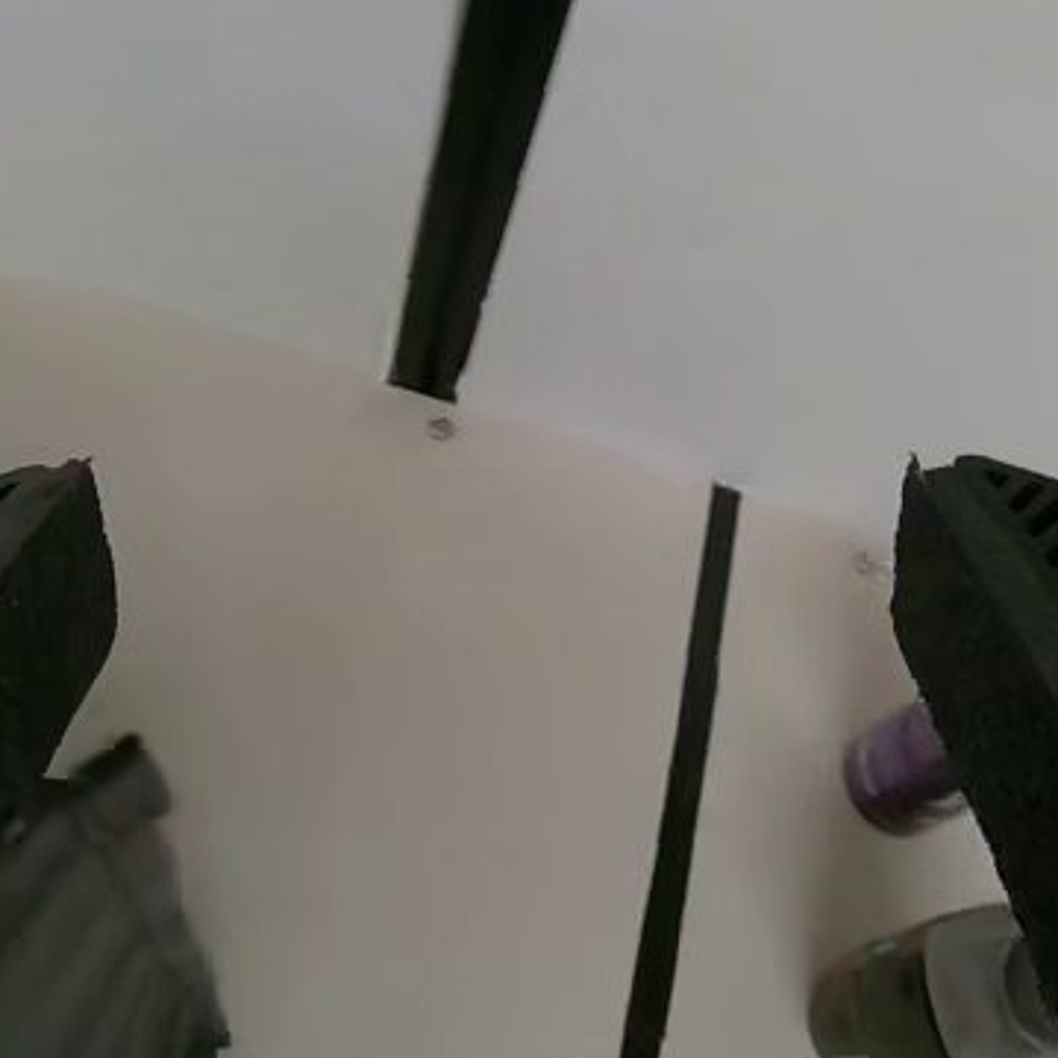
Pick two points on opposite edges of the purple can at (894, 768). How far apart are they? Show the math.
Physical size ≈ 5.6 cm
Edge pixels: (876, 725), (921, 830)
Size in the image = sqrt((921 - 876)^2 + (830 - 725)^2) = 114 px
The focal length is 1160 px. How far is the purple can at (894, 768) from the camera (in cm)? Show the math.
Depth = focal length * physical size / size in the image = 1160 * 5.6 / 114 = 57.0 cm
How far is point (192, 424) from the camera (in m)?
0.616
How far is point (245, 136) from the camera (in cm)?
52.7
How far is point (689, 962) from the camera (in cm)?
53.2
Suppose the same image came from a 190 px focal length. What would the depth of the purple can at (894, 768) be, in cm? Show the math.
Depth = focal length * physical size / size in the image = 190 * 5.6 / 114 = 9.3 cm
